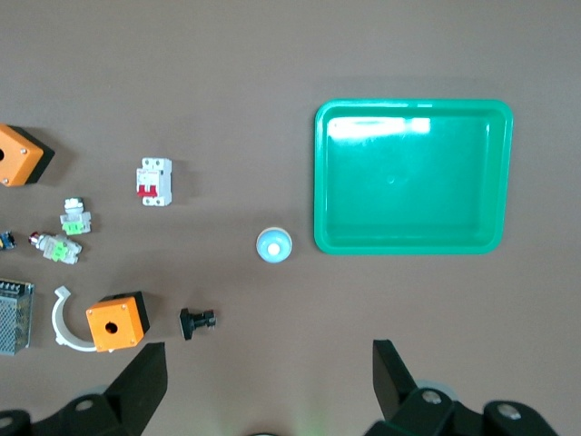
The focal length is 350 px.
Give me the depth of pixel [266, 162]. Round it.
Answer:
24 in
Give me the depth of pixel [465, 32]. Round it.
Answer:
23 in
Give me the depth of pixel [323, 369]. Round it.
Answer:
27 in
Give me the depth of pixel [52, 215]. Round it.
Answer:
25 in
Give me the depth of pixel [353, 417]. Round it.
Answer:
28 in
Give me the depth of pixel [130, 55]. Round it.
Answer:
23 in
